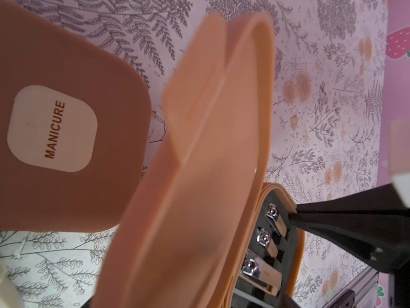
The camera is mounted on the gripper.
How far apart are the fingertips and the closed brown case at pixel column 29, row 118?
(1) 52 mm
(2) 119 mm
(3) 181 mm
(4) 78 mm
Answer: (2) 119 mm
